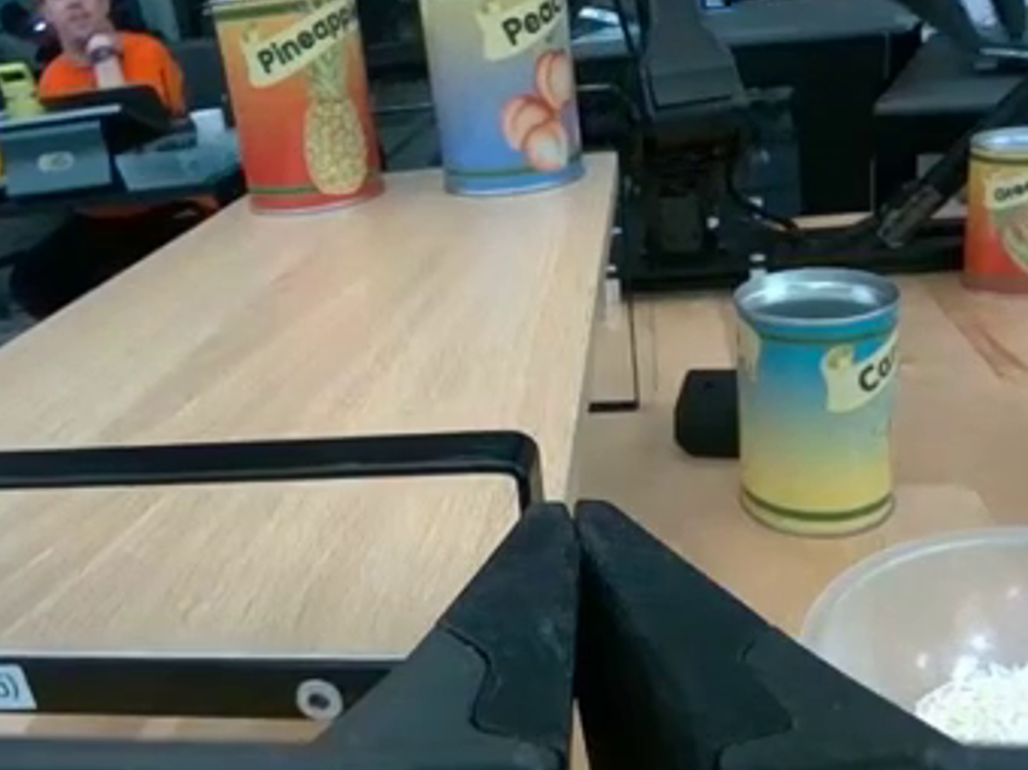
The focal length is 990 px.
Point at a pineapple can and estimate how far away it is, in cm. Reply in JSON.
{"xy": [304, 92], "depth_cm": 44.8}
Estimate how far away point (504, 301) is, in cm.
30.5
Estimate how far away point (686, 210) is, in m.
0.722
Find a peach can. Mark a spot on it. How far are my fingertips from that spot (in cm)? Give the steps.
Where the fingertips would meet: at (563, 538), depth ≈ 11.0 cm
Peach can: at (501, 74), depth ≈ 42.8 cm
Ahead = object depth − fingertip depth = 42.8 − 11.0 = 31.8 cm
Right of the fingertips ≈ 0.3 cm
Down from the fingertips ≈ -14.7 cm
Distance = √(ahead² + right² + down²) = √(31.8² + 0.3² + (-14.7)²) = 35.0 cm
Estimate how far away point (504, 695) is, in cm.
6.4
